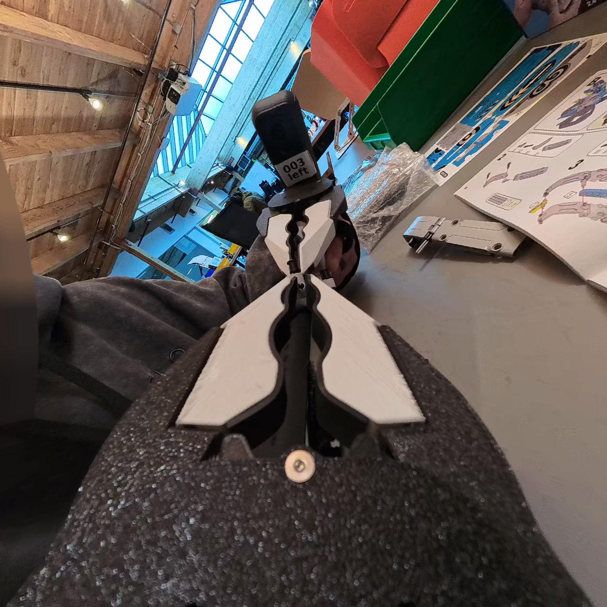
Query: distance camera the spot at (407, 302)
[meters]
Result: 0.243 m, roughly.
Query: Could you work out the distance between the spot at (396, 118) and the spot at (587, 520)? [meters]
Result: It comes to 0.479 m.
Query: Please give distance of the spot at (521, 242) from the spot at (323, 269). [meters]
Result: approx 0.143 m
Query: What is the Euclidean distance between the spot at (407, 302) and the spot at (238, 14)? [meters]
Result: About 7.140 m, straight-line.
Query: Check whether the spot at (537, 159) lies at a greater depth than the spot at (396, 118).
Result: No.
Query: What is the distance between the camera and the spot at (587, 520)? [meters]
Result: Roughly 0.096 m.
